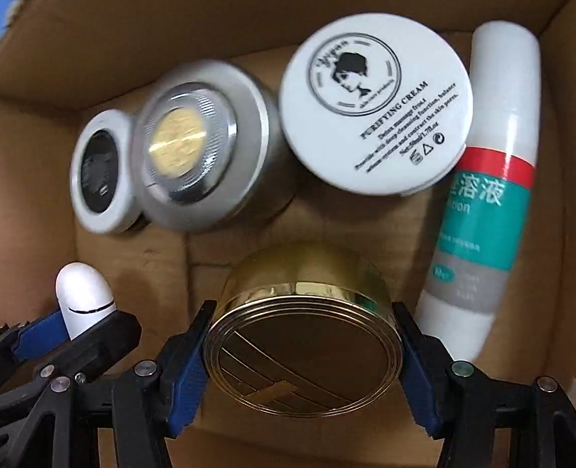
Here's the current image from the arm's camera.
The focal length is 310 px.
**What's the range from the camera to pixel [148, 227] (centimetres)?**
16.5

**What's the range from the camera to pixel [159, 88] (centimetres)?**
10.0

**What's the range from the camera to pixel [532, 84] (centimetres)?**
7.1

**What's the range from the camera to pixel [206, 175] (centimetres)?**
9.4

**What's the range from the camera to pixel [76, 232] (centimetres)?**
19.3

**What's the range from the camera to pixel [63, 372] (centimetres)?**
8.6

